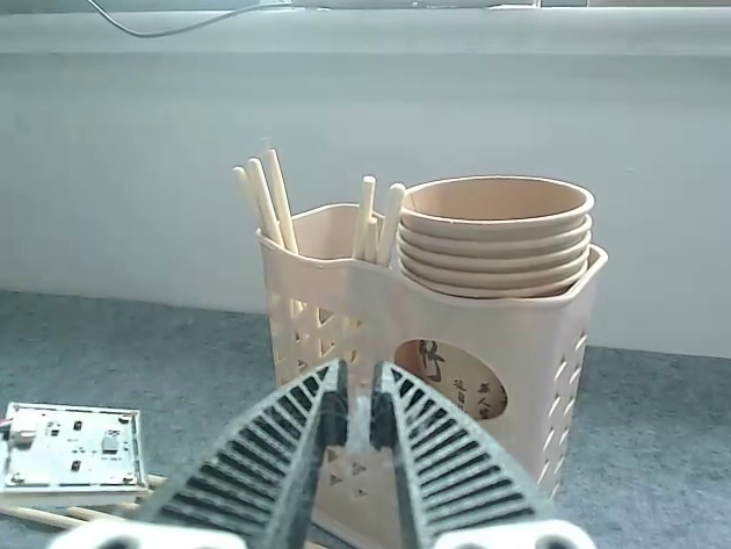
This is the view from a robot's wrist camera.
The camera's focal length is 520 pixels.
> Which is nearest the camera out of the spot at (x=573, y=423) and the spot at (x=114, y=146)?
spot at (x=573, y=423)
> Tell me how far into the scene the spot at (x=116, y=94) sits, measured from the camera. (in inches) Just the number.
19.4
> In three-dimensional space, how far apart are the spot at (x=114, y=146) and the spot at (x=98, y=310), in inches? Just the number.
6.6
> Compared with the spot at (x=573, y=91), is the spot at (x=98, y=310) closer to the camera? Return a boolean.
false
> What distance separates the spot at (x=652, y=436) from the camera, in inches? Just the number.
13.7
